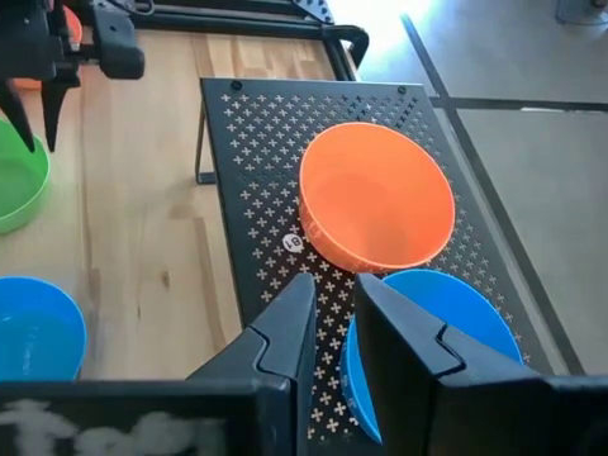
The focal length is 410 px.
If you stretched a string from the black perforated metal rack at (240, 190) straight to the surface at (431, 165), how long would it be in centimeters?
~14.9 centimetres.
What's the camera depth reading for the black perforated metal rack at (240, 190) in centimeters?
~31.5 centimetres.
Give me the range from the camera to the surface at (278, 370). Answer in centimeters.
~6.1 centimetres.
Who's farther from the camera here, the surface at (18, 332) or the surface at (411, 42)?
The surface at (411, 42).
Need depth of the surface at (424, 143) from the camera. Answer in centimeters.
~39.3 centimetres.
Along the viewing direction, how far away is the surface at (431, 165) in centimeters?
~32.0 centimetres.
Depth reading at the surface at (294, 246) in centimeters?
~30.6 centimetres.
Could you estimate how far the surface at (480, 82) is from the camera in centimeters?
~237.4 centimetres.
